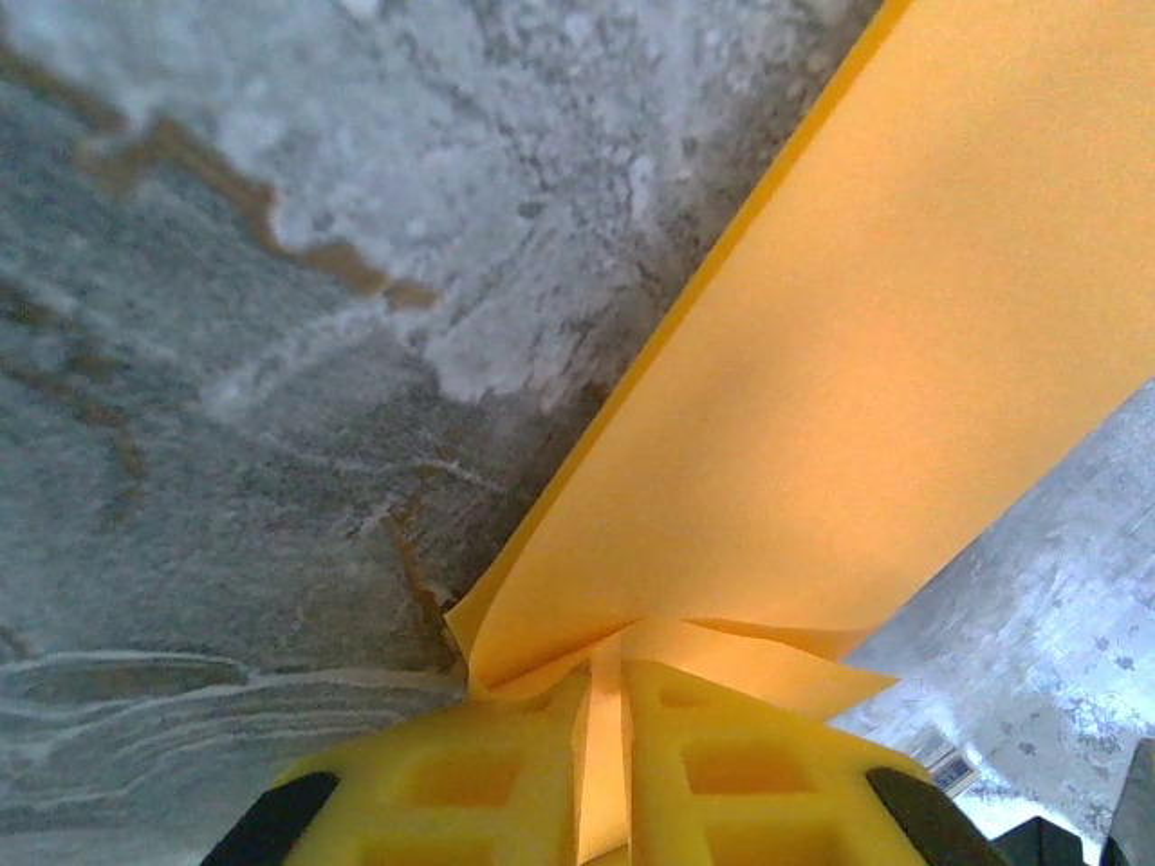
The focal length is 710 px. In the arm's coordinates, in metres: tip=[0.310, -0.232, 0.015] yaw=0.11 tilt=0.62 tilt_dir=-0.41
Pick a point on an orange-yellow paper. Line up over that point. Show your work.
Orange-yellow paper: pixel (921, 311)
Spot straight below the gripper: (587, 687)
Gap right in the picture: about 0.045 m
Gap up in the picture: about 0.044 m
Picture right, in the arm's axes = (cos(yaw), sin(yaw)) = (cos(0.11), sin(0.11)) = (0.994, 0.110)
Picture up, in the arm's axes = (-sin(yaw), cos(yaw)) = (-0.110, 0.994)
Move = gap right * picture right + gap up * picture up = 0.045 * (0.994, 0.110) + 0.044 * (-0.110, 0.994) = (0.040, 0.049) m
New position = tip + move = (0.310, -0.232) + (0.040, 0.049) = (0.350, -0.183) m
Length of the move = sqrt(0.040^2 + 0.049^2) = 0.063 m
Lined up before the move (within 0.02 m)? 0.063 >= 0.02, so no
